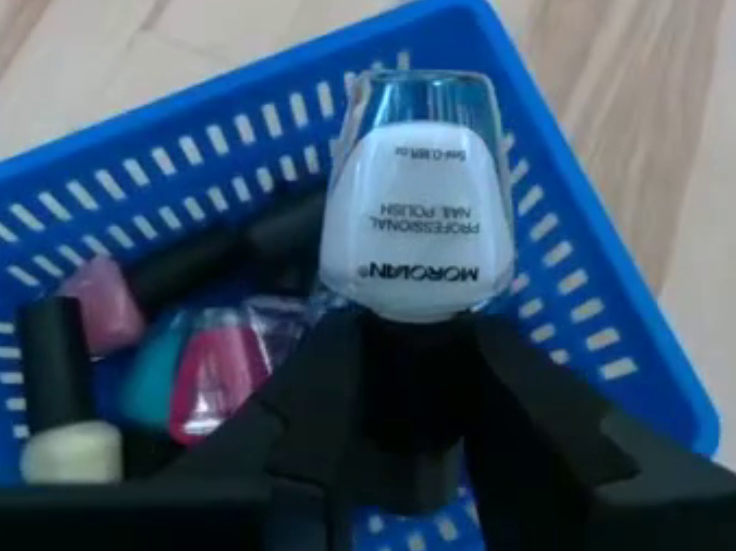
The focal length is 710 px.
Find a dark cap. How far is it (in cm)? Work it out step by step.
Pixel: (55, 360)
Edges: (47, 299), (62, 425)
Span in the image = √((62 − 47)² + (425 − 299)²) = 127 px
Real span ≈ 3.1 cm
Depth = focal length × real span / span in the image = 710 × 3.1 / 127 = 17.3 cm
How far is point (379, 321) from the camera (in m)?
0.090
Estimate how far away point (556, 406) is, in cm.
7.2
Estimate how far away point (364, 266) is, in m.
0.088
